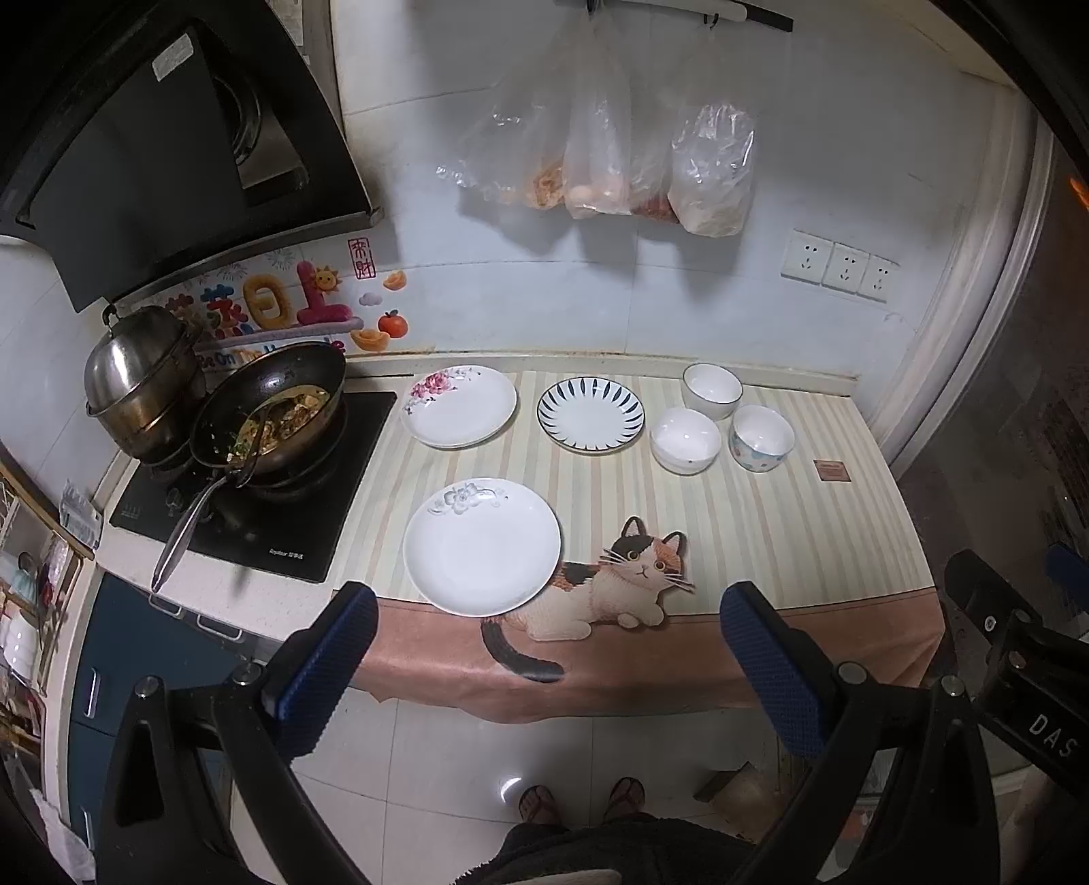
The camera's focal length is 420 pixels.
**is the blue-striped plate at (x=591, y=416) less than 0.36 m across
Answer in JSON.**
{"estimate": true}

**The blue-striped plate at (x=591, y=416) is the target. Which way does the wok have to move in the image to reach it, right or left? Answer in JSON.**
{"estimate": "right"}

